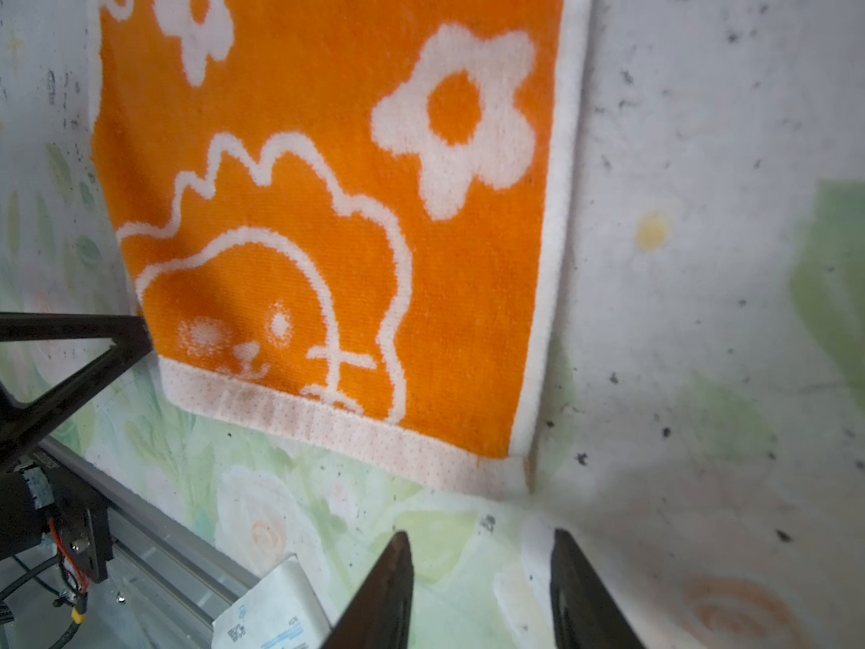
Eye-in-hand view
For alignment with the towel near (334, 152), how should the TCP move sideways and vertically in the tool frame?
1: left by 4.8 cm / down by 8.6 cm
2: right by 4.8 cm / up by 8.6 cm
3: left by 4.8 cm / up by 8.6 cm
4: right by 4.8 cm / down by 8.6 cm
3
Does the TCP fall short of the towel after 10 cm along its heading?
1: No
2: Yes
1
